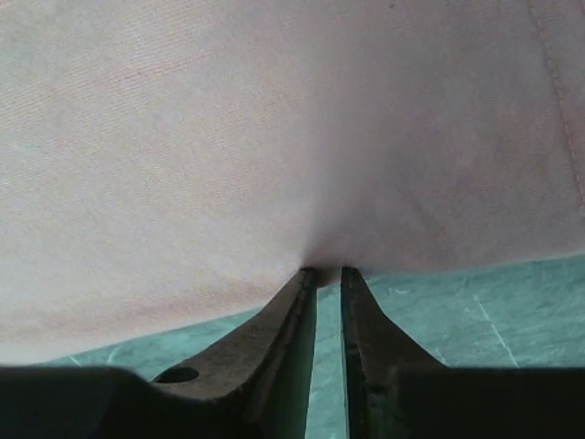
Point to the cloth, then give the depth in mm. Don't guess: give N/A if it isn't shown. <310, 75>, 101 millimeters
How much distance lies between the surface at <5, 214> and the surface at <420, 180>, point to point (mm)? 109 millimeters
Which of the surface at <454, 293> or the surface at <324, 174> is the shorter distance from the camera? the surface at <324, 174>
